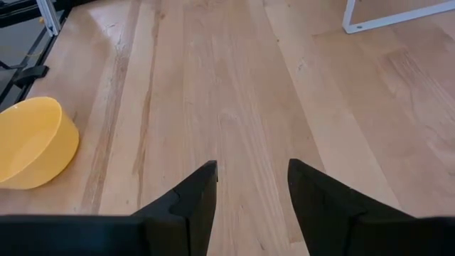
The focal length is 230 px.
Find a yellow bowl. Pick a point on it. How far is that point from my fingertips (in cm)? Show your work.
Where the fingertips would meet: pixel (251, 167), depth: about 10.9 cm
Yellow bowl: pixel (38, 130), depth: about 31.6 cm
Forward = object depth - fingertip depth = 31.6 - 10.9 = 20.7 cm
Right of the fingertips: about -27.4 cm
Down from the fingertips: about -1.6 cm
Straight-line distance = sqrt(forward^2 + right^2 + down^2) = sqrt(20.7^2 + (-27.4)^2 + (-1.6)^2) = 34.4 cm
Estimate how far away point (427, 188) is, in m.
0.189
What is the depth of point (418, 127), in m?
0.217
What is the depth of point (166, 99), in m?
0.311
